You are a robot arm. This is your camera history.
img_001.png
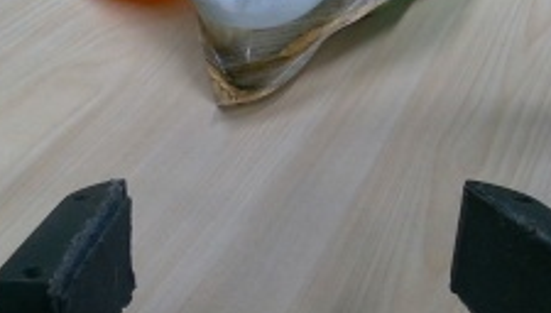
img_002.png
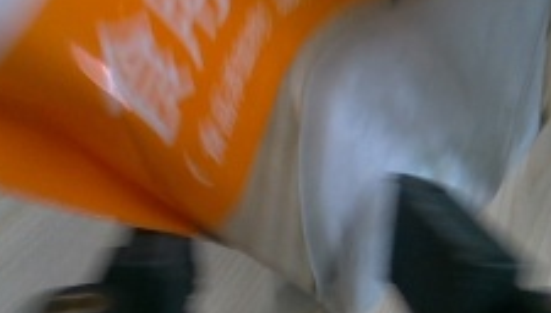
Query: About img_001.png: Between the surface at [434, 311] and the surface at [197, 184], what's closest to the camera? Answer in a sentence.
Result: Weighing the surface at [434, 311] against the surface at [197, 184] for camera distance, the nearer is the surface at [434, 311].
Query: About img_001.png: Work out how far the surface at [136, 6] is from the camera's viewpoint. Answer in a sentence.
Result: The distance from the camera to the surface at [136, 6] is 287mm.
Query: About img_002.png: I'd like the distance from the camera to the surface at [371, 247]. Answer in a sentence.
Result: Seen from the camera, the surface at [371, 247] lies at a depth of 106mm.
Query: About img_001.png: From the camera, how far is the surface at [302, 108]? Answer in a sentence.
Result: The distance from the camera to the surface at [302, 108] is 238mm.
